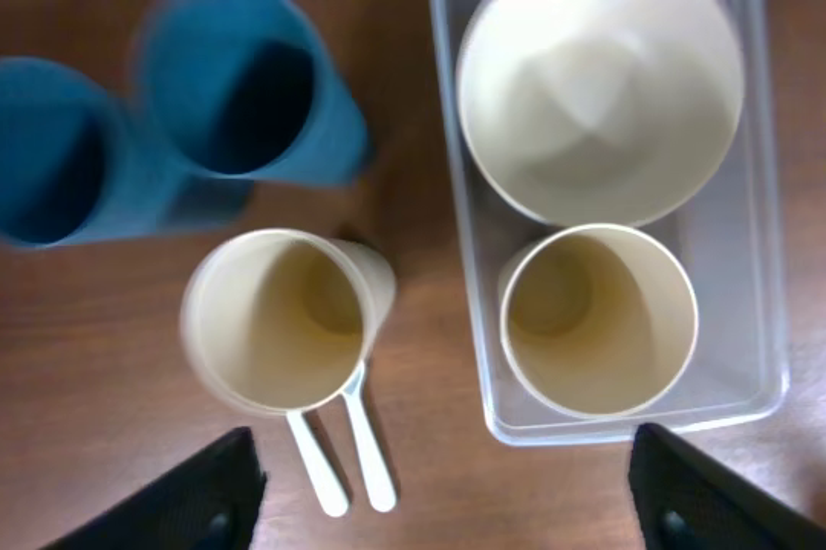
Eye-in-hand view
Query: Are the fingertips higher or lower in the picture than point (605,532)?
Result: higher
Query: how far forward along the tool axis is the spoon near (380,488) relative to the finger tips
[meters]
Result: 0.222 meters
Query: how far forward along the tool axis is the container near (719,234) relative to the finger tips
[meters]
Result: 0.293 meters
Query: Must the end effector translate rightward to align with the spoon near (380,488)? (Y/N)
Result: N
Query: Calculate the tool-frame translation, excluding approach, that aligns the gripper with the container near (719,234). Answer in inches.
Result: 8.3 inches to the right / 2.7 inches down
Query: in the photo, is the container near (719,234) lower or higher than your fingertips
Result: higher
